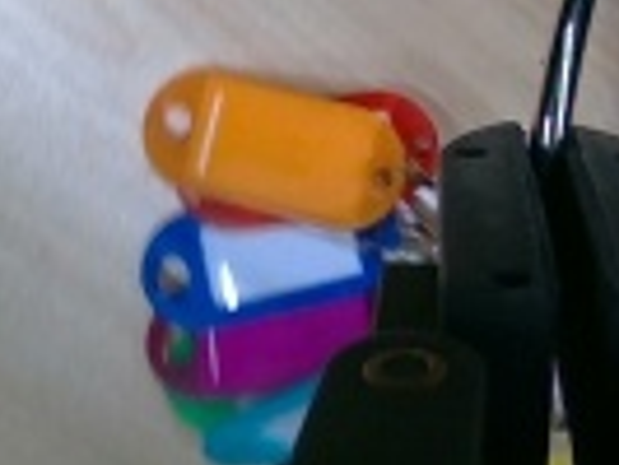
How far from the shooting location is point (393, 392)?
0.07 meters

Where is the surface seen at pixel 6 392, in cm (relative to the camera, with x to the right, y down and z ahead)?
(-5.7, 3.0, 20.6)

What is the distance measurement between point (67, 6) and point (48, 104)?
18mm

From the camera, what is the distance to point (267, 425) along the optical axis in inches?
7.64

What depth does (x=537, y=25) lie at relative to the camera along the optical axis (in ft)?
0.58

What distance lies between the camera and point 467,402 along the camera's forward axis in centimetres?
7.1

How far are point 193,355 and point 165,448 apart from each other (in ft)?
0.09

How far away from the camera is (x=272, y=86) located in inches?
7.16

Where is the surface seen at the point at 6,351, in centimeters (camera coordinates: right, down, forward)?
(-5.6, 2.2, 20.3)

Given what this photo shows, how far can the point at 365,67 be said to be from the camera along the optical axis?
183 millimetres

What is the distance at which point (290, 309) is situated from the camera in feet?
0.61

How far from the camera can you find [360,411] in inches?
2.77

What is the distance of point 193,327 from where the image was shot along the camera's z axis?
190 mm

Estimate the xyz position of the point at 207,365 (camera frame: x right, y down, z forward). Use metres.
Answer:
(-0.018, 0.024, 0.191)
